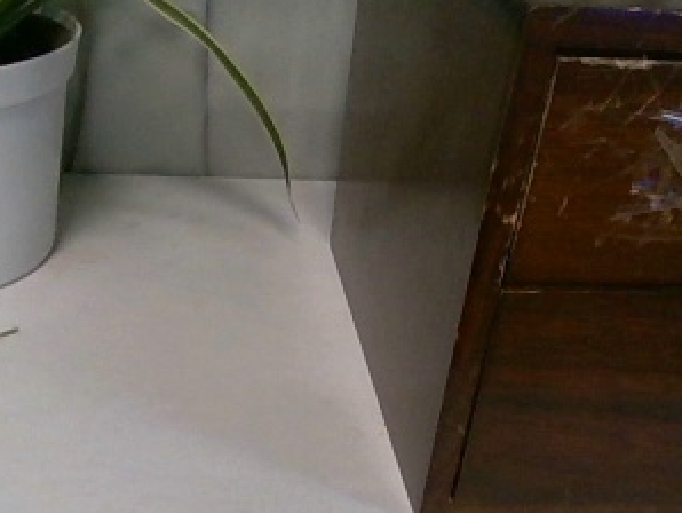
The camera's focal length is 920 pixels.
- For this image, determine the depth of point 609,230. In centimetres, please. Use a full sentence.
- The photo places point 609,230 at a depth of 31.6 centimeters.
- How far do you reckon point 85,163 is from the drawer near 603,182 (centimetres)? Use a full sentence.
- As the crow flies, point 85,163 to the drawer near 603,182 is 41.9 centimeters.
- how far past point 108,461 is point 85,163, depth-wise
In centimetres, please. Use a full sentence.
- Compared with point 108,461, point 85,163 is farther from the lens by 24.9 centimeters.
- whats closer to the camera point 259,385 or point 520,168
Use a full sentence.
- Of point 259,385 and point 520,168, the shallower in depth is point 520,168.
- Tell me the distance from the camera to the drawer near 603,182. In centimetres, please. Use a full sentence.
- The drawer near 603,182 sits 30.7 centimeters from the camera.
- From where the camera stands, is point 644,51 or point 342,21 closer? Use a full sentence.
- Between point 644,51 and point 342,21, the one more in the foreground is point 644,51.
